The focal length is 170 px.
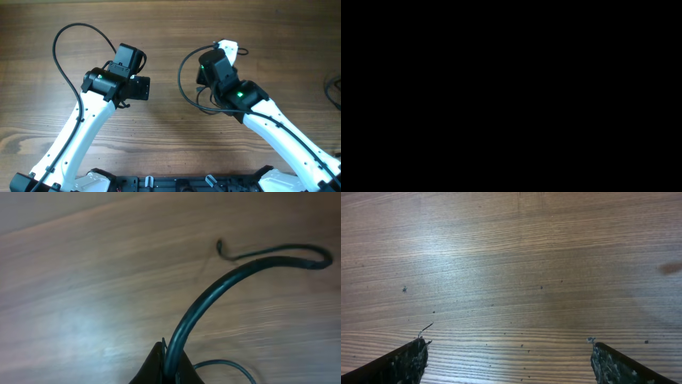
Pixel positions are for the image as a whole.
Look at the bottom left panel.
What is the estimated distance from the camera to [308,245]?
0.313 metres

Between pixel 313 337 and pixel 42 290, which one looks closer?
pixel 313 337

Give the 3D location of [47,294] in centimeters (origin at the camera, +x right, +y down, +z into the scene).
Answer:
(-27.7, 1.4, 39.1)

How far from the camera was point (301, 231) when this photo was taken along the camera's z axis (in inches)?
12.81

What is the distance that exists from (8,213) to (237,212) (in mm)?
578

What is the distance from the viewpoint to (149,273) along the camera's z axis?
35.8 centimetres

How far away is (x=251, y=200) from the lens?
0.375 metres

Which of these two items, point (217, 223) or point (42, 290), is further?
point (42, 290)

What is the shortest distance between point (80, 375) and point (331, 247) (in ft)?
1.651

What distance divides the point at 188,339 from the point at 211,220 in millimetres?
257

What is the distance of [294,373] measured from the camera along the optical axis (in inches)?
9.73

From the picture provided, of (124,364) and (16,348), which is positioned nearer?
(124,364)

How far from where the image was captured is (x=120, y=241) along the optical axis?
0.405m

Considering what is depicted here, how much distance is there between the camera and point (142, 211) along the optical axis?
427mm

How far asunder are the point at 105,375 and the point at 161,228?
318 mm

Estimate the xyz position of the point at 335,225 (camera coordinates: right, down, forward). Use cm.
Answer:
(30.8, -11.4, 31.6)

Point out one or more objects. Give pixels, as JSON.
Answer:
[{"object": "cable", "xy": [224, 285]}]

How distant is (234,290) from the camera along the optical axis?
1.016 ft
